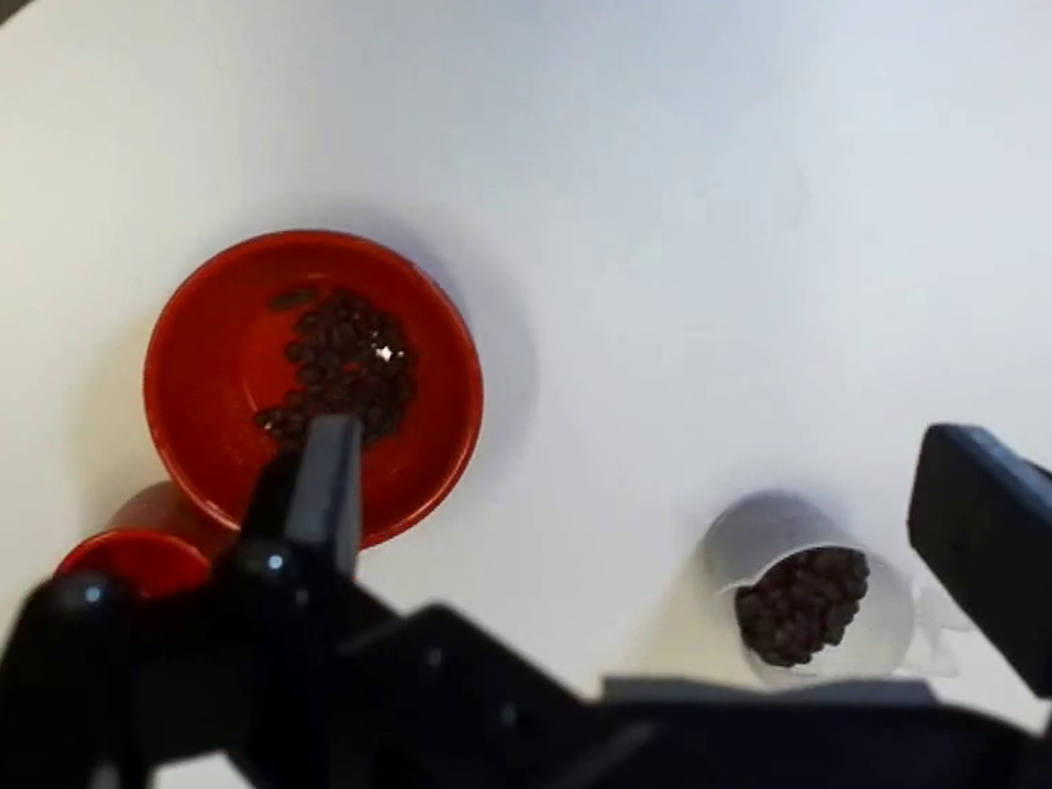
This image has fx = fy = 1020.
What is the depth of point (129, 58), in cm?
52.0
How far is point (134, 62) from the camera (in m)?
0.520
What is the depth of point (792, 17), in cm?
49.8
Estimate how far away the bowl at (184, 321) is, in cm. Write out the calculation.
Physical span ≈ 16.4 cm
Edges: (144, 367), (482, 403)
Span in pixels = sqrt((482 - 144)^2 + (403 - 367)^2) = 340 px
Depth = focal length * physical span / span in pixels = 1020 * 16.4 / 340 = 49.2 cm
